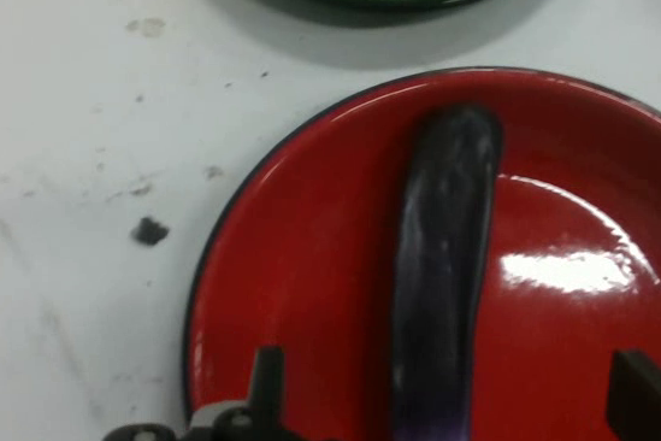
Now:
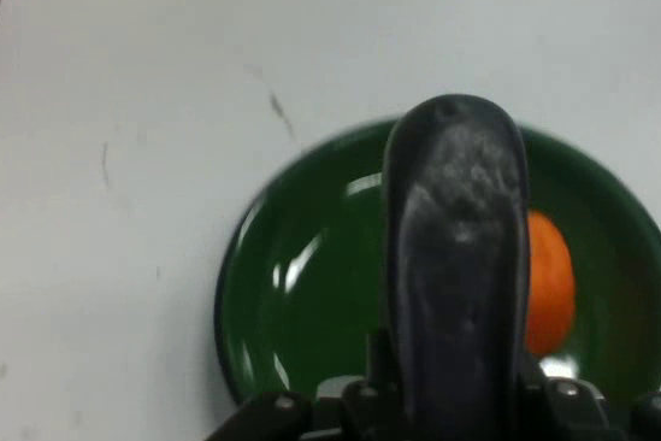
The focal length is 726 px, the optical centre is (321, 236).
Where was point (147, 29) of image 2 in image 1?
out of view
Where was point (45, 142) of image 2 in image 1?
out of view
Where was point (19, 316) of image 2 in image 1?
out of view
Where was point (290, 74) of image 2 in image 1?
out of view
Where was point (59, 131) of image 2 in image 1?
out of view
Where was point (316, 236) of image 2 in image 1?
out of view
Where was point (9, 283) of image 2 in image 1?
out of view
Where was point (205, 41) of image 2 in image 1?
out of view
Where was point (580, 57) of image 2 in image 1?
out of view
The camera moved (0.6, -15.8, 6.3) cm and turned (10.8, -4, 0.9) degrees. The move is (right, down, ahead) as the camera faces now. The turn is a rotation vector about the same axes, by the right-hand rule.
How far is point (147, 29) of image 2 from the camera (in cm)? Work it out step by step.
In image 1: out of view, so can't triangulate
Estimated depth ≈ 53.4 cm
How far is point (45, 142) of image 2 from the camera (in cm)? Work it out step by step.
In image 1: out of view, so can't triangulate
Estimated depth ≈ 48.2 cm
